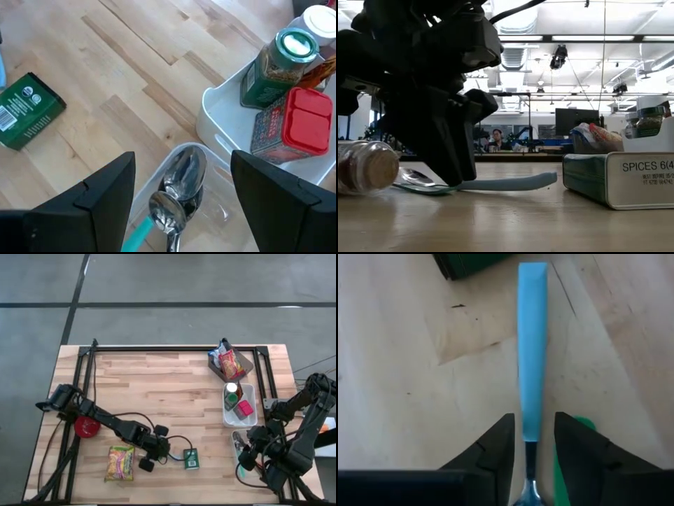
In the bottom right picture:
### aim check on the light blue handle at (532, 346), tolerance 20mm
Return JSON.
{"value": false}

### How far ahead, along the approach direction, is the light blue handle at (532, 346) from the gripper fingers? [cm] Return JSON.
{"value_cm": 1.4}

